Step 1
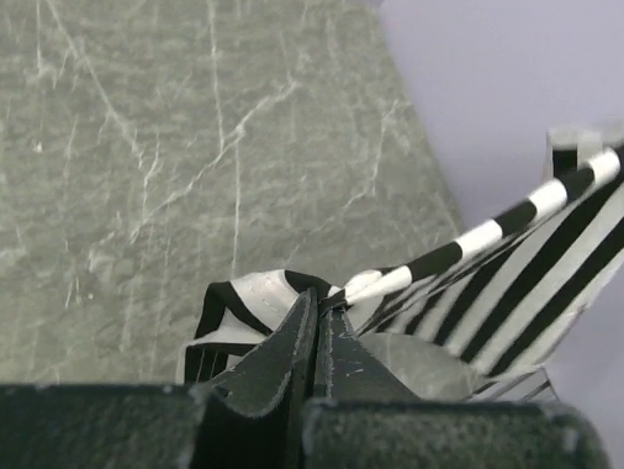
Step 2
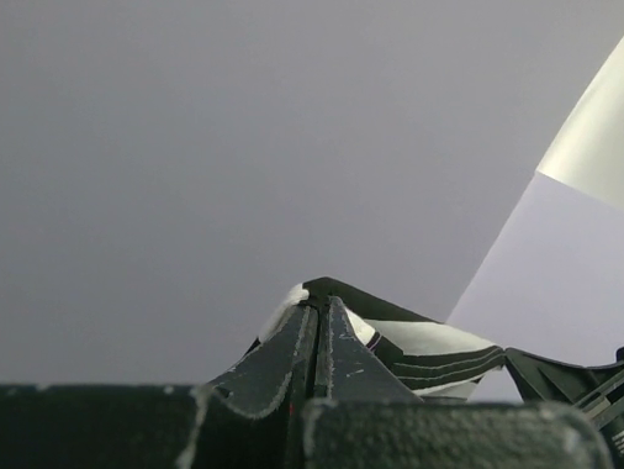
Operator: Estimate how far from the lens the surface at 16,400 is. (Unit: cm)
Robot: 3.4 cm.
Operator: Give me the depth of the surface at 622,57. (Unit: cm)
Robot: 93.0 cm.
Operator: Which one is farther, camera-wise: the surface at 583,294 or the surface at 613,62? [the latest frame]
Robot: The surface at 613,62.
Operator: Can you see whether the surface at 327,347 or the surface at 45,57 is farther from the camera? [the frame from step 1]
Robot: The surface at 45,57.
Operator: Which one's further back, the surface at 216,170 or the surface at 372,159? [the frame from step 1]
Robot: The surface at 372,159.
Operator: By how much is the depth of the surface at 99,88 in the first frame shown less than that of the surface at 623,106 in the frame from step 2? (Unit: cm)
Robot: 35.0 cm.
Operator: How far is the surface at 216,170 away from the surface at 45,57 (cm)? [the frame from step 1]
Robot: 21.1 cm.
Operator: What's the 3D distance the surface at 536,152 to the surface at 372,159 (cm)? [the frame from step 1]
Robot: 25.1 cm.
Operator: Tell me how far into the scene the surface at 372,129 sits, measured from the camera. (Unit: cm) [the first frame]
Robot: 78.0 cm.
